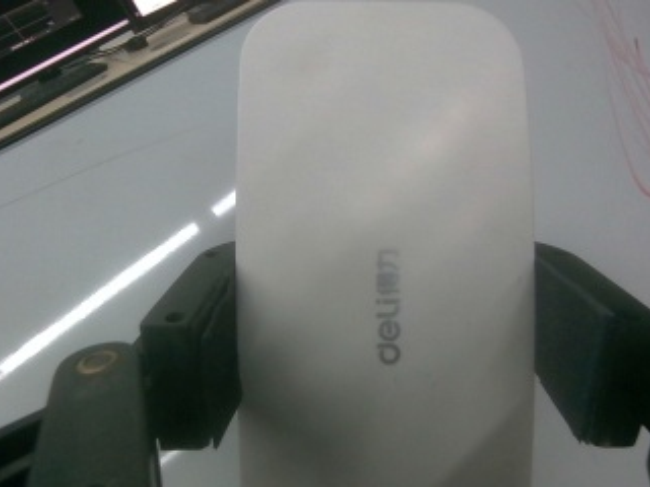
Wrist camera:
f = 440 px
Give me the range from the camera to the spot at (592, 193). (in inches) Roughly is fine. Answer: ~8 in
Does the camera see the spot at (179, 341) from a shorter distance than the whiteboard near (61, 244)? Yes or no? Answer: yes
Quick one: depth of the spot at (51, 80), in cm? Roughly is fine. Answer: ~139 cm
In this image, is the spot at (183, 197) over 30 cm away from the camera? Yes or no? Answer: no
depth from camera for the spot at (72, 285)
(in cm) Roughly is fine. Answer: ~15 cm
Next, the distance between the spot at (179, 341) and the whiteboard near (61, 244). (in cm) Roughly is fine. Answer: ~11 cm
